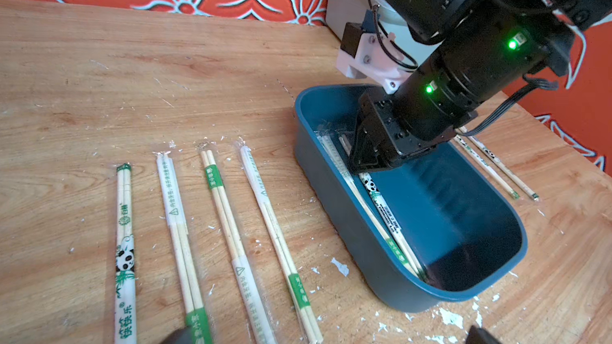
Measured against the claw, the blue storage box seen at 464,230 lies right.
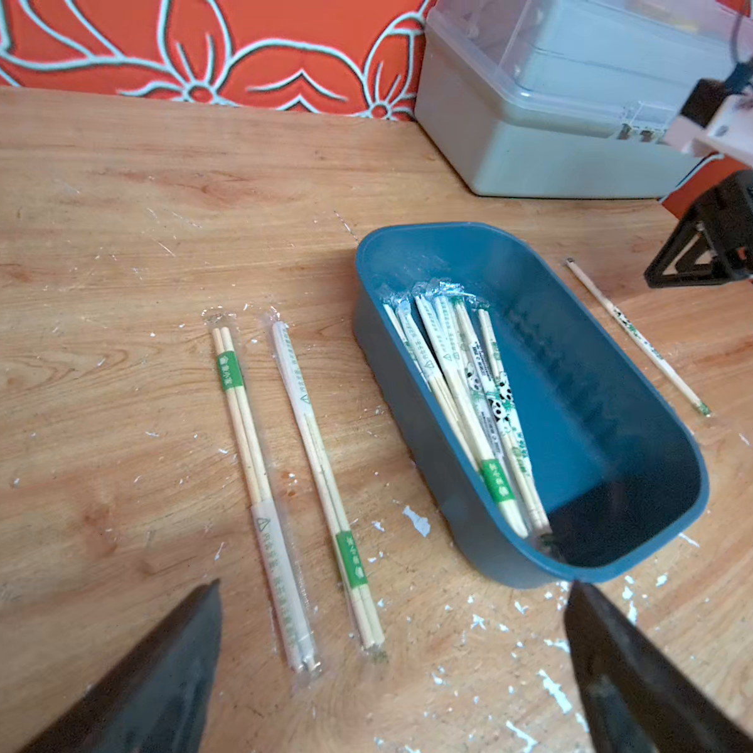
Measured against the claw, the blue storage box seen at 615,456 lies right.
